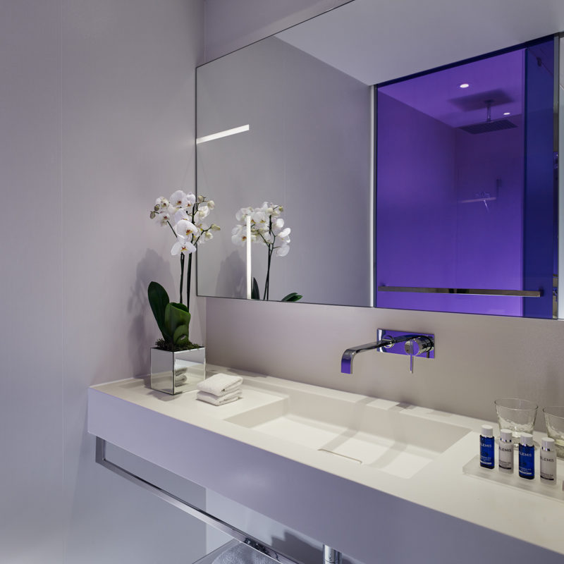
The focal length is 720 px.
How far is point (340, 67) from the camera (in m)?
1.85
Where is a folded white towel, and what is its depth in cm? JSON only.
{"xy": [220, 384], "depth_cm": 185.2}
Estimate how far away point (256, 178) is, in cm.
206.3
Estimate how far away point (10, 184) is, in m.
1.80
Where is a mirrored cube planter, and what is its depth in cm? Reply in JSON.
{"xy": [177, 369], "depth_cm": 191.0}
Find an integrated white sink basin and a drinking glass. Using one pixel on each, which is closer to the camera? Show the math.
Integrated white sink basin: at (352, 427), depth ≈ 181.8 cm
Drinking glass: at (516, 416), depth ≈ 148.6 cm
Depths: 148.6 < 181.8
Closer to the camera: drinking glass
